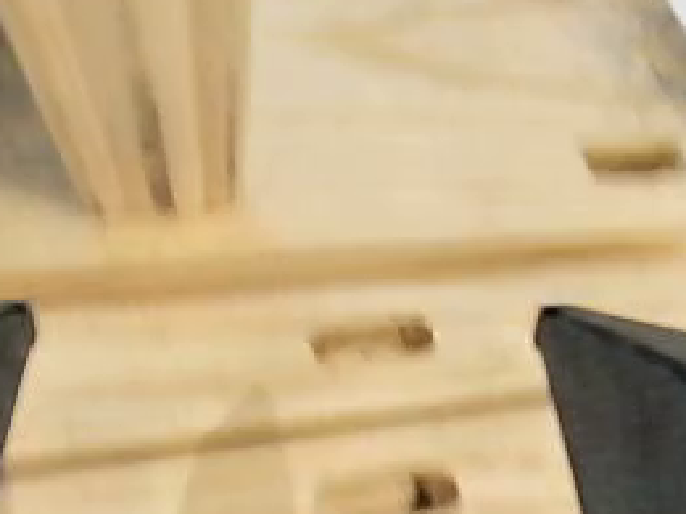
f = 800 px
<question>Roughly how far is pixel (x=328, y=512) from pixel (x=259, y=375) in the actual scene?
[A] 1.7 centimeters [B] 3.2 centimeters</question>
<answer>[B]</answer>
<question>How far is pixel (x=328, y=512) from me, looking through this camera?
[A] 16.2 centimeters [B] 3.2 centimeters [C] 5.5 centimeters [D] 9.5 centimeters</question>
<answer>[A]</answer>
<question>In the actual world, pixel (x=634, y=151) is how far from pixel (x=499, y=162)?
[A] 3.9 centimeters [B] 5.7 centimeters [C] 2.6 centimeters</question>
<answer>[A]</answer>
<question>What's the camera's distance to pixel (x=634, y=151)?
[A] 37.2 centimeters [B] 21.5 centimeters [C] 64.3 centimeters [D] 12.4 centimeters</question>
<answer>[B]</answer>
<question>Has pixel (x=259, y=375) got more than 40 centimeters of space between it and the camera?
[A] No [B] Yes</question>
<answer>[A]</answer>
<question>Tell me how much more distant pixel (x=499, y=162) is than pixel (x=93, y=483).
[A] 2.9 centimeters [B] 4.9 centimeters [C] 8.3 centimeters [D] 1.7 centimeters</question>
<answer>[B]</answer>
